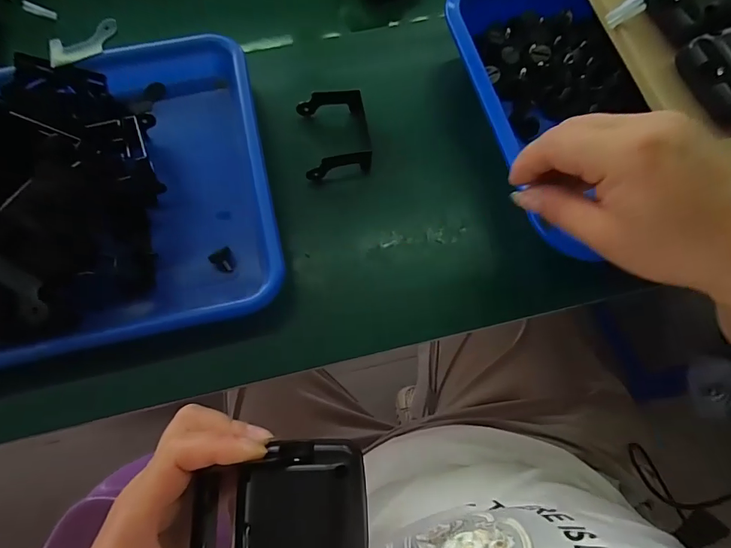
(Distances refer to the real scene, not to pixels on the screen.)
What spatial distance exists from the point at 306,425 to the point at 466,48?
41.9 cm

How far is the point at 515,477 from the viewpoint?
0.305m

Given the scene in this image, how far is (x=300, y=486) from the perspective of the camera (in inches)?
8.19

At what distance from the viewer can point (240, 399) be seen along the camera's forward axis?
0.514m

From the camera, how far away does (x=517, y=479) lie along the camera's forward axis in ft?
0.986

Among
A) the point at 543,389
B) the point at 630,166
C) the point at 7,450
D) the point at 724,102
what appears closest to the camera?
the point at 630,166

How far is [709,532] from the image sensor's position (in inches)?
12.61

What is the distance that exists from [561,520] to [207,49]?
16.35 inches

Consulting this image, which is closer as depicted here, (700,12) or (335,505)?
(335,505)

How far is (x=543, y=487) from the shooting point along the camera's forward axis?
0.290m

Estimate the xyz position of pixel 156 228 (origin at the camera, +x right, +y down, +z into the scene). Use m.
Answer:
(-0.162, -0.035, 0.317)

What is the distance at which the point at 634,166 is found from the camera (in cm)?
17.7

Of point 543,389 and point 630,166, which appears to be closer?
point 630,166

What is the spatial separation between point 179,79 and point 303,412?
1.214 ft

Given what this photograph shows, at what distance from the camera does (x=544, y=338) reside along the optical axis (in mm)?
477

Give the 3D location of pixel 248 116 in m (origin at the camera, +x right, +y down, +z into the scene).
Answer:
(-0.092, -0.124, 0.323)

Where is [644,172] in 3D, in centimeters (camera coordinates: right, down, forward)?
(11.9, -4.3, 17.5)

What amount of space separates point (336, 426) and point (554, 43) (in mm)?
459

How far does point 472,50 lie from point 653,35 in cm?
13.3

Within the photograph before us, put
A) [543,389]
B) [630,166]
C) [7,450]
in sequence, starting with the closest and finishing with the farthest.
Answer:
[630,166] < [543,389] < [7,450]

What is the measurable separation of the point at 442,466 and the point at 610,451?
0.672ft

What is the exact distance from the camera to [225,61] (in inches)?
13.75
